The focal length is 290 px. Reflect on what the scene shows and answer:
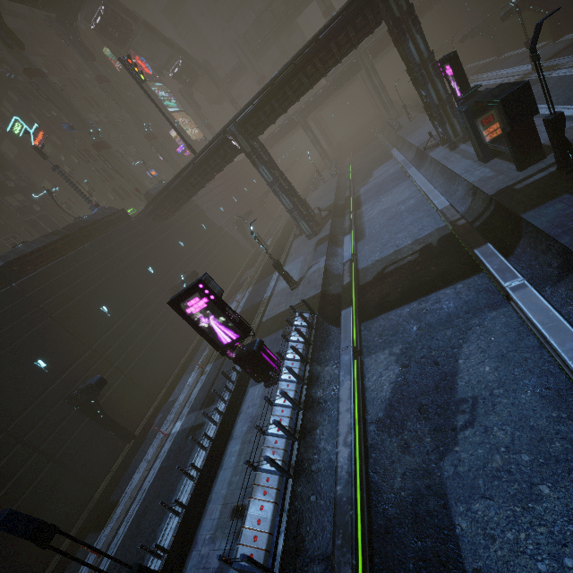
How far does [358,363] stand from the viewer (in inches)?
490

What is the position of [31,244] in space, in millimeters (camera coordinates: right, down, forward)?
(-18115, -2961, 20375)

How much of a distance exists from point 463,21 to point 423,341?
5598 cm

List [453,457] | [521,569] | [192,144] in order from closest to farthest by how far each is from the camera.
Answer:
1. [521,569]
2. [453,457]
3. [192,144]

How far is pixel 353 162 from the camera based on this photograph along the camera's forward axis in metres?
52.9

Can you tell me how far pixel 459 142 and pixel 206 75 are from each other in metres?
55.0

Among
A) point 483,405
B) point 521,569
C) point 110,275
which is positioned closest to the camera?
point 521,569

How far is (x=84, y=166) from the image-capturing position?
125 feet

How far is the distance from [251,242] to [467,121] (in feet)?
103

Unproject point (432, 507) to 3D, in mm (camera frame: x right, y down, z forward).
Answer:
(3694, 5570, 7230)

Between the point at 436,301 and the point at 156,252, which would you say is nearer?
the point at 436,301

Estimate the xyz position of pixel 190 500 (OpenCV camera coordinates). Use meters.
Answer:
(-3.44, 7.63, 10.23)

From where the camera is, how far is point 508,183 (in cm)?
1393

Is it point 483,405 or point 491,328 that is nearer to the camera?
point 483,405

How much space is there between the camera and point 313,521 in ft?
27.4

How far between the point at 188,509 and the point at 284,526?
159 inches

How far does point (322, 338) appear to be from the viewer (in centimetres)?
1471

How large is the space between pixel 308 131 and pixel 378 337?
51639mm

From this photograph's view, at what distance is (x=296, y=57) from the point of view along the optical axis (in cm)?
2062

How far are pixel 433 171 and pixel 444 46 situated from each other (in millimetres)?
44754

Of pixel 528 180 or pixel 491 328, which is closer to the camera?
pixel 491 328

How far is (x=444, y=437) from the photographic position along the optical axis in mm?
8273

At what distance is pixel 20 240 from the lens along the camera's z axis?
29.6 m
